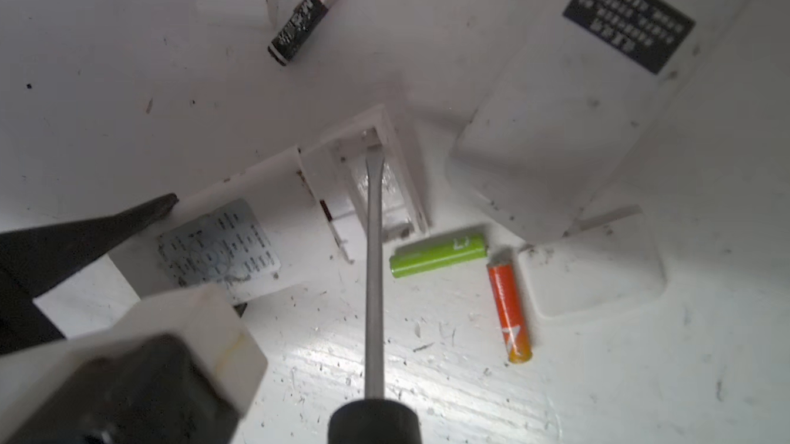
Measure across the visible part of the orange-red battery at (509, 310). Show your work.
True size ≈ 4.2 cm
Endpoints: (499, 264), (522, 362)
Apparent size = √((522 - 499)² + (362 - 264)²) = 101 px
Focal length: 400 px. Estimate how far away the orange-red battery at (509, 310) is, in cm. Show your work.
Distance from the camera = focal length × true size / apparent size = 400 × 4.2 / 101 = 16.6 cm
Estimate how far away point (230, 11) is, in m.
0.18
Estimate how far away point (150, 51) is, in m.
0.21
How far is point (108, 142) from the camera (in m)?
0.23
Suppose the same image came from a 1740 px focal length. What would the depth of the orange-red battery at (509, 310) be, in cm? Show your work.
Distance from the camera = focal length × true size / apparent size = 1740 × 4.2 / 101 = 72.4 cm
